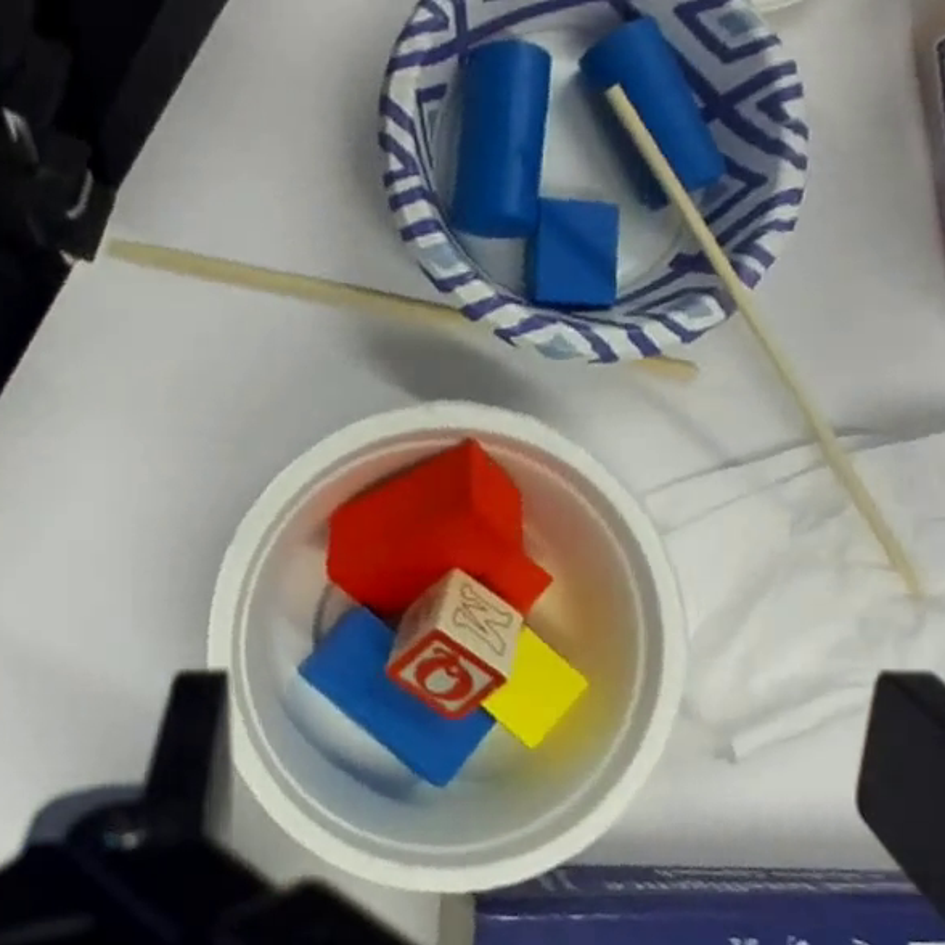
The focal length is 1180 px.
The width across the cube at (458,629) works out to 4 cm.
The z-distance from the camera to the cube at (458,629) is 37 cm.
